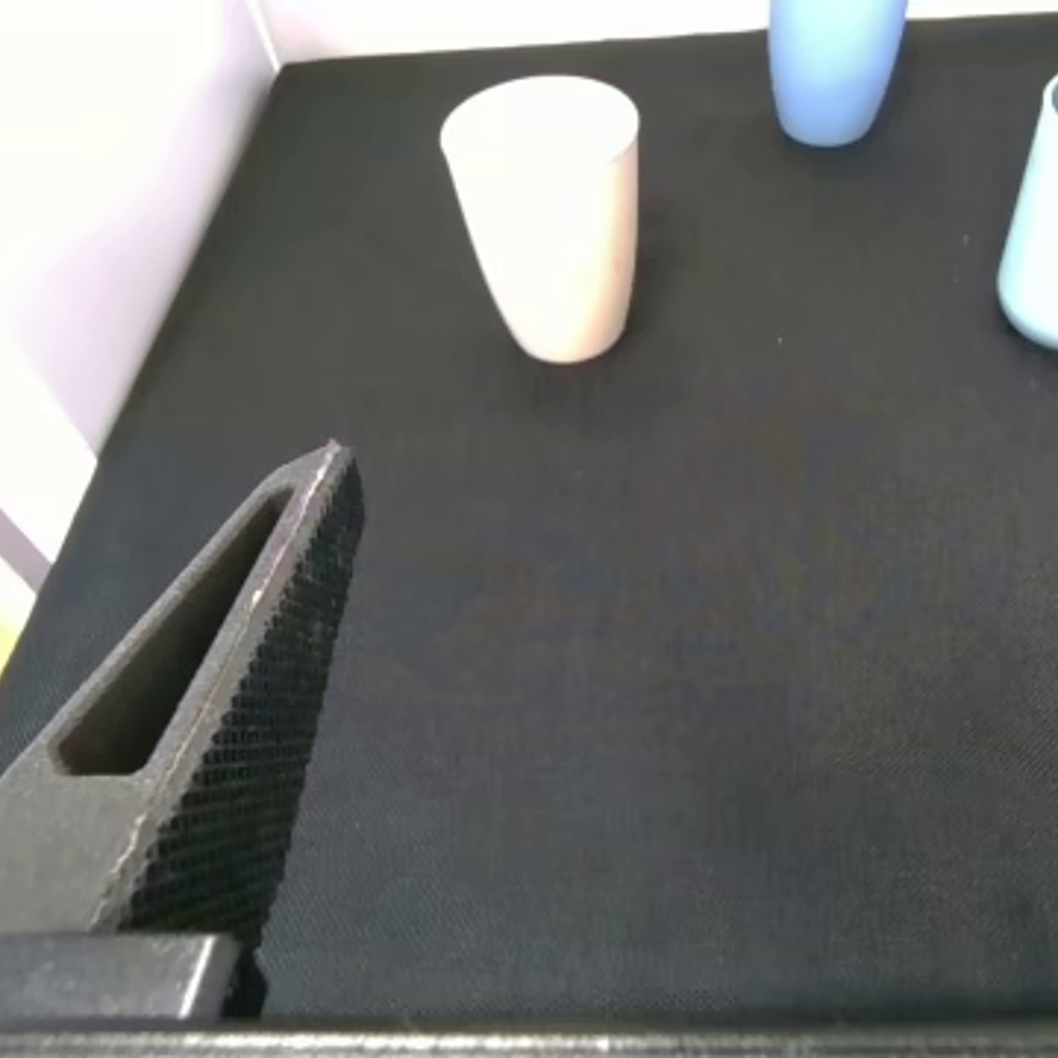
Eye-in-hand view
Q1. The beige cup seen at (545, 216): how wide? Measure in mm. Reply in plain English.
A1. The beige cup seen at (545, 216) has a width of 71 millimetres.

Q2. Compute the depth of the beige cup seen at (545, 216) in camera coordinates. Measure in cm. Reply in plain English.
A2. The beige cup seen at (545, 216) lies at roughly 36.6 centimetres from the camera.

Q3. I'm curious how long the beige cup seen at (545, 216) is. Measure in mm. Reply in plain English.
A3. The maximum extent of the beige cup seen at (545, 216) is roughly 116 millimetres.

